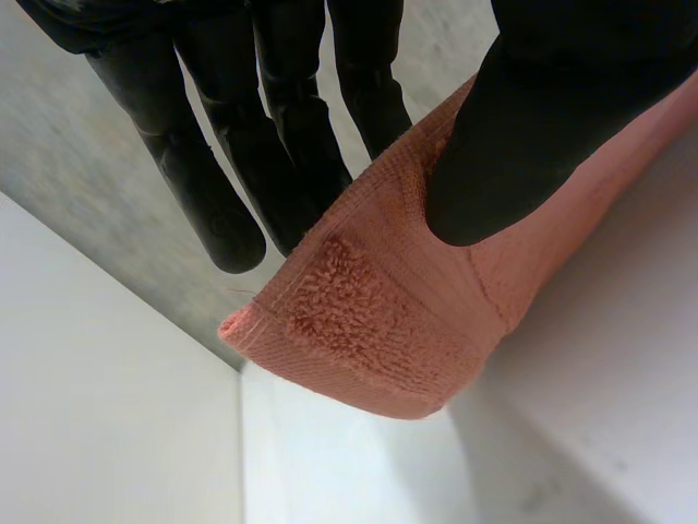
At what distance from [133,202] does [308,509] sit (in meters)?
0.537

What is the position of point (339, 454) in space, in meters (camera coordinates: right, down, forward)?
(-0.010, 0.188, 0.424)

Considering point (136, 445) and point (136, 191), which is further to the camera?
point (136, 191)

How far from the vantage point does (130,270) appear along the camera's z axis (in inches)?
28.10

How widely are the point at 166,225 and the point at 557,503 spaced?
66.1cm

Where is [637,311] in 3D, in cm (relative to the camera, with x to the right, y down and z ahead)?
(20.4, 3.3, 30.1)

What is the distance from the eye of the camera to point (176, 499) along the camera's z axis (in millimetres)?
428

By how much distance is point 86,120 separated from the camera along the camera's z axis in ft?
2.110

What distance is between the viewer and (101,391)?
18.72 inches

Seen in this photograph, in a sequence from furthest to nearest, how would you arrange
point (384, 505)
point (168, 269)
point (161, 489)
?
point (168, 269) > point (161, 489) > point (384, 505)

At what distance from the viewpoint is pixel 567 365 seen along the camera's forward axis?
0.309 m

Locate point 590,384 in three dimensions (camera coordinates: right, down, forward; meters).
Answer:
(0.162, 0.080, 0.287)

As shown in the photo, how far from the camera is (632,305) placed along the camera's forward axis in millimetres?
307

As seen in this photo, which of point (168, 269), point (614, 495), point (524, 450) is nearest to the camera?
point (614, 495)

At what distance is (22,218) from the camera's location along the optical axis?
0.624 metres

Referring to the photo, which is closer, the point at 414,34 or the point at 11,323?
the point at 11,323

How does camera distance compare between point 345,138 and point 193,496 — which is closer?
point 193,496

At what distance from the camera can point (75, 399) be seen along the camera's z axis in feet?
1.442

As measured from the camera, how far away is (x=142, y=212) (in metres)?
0.695

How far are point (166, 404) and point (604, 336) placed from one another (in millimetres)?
496

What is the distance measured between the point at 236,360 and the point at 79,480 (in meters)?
0.427

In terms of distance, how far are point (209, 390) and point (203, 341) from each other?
0.146 m
